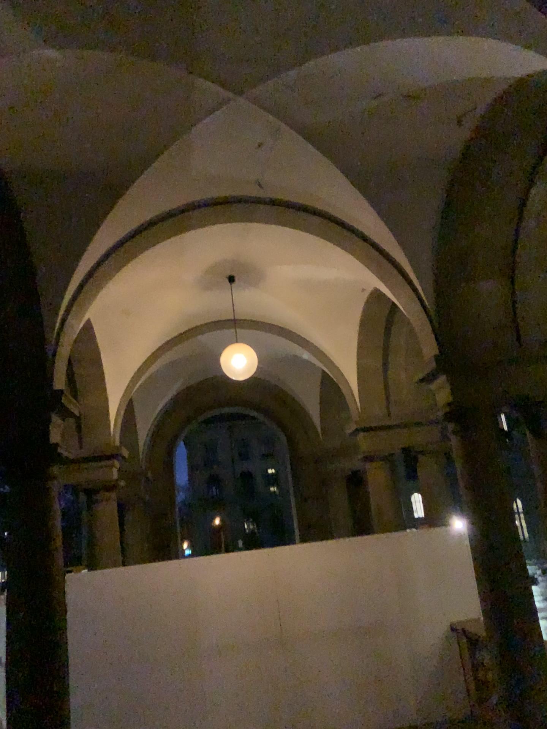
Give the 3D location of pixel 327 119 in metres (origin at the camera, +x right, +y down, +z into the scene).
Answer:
(0.39, -1.69, 4.32)

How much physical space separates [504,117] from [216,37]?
199 cm

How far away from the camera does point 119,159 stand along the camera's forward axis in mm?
4422

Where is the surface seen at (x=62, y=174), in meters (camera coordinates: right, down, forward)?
(-1.48, -1.29, 4.28)

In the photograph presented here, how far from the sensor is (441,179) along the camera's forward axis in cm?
476

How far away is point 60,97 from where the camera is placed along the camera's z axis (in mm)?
3637

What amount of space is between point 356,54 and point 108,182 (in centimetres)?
204

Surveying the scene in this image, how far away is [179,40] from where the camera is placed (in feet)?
11.4

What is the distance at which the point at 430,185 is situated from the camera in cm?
485

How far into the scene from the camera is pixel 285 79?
397cm

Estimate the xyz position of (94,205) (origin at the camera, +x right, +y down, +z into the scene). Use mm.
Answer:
(-1376, -1172, 4688)

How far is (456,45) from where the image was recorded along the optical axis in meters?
3.46

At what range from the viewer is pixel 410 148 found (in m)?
4.52

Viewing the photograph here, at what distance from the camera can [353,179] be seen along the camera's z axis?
499cm
